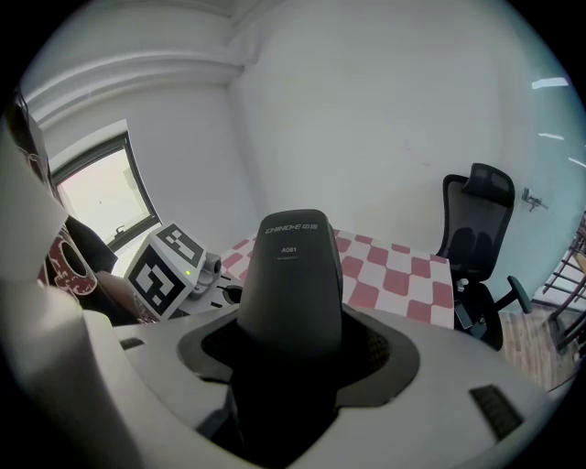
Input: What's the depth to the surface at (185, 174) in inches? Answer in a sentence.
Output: The surface at (185, 174) sits about 38.4 in away.
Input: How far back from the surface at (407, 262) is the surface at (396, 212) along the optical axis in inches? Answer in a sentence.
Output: That's about 18.4 in.
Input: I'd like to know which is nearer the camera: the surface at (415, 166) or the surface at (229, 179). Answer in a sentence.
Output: The surface at (415, 166) is nearer.
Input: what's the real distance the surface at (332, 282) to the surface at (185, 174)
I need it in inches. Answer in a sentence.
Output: It's about 56.8 in.
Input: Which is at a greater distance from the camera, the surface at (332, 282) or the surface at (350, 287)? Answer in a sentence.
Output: The surface at (350, 287) lies farther out.
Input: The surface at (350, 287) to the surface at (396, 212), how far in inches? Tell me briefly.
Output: approx 31.5 in
